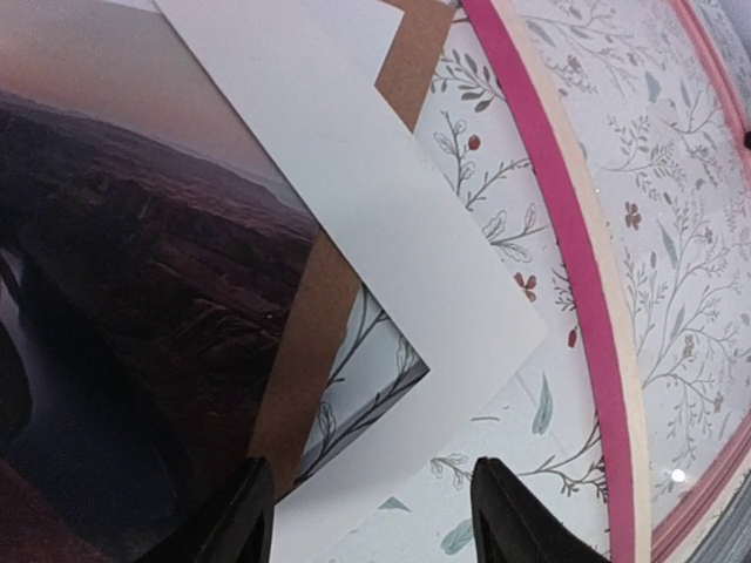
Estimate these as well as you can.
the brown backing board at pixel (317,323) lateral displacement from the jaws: 18 mm left.
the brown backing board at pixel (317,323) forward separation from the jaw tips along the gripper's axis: 46 mm.
